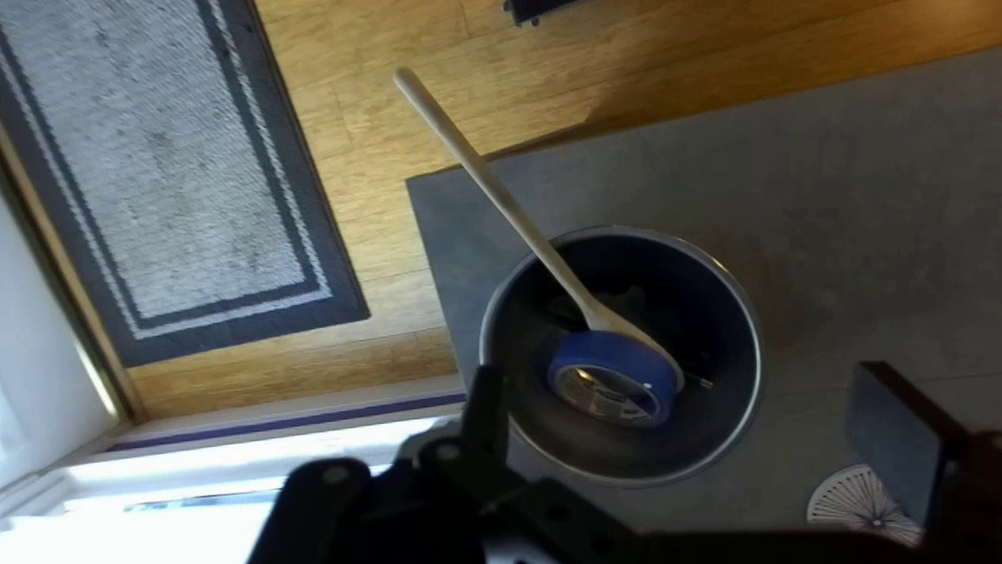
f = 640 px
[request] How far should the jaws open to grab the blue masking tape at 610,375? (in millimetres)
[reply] approx. 90 millimetres
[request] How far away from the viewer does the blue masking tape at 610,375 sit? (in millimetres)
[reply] approx. 443 millimetres
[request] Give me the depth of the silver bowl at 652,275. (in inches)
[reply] approx. 17.9 inches
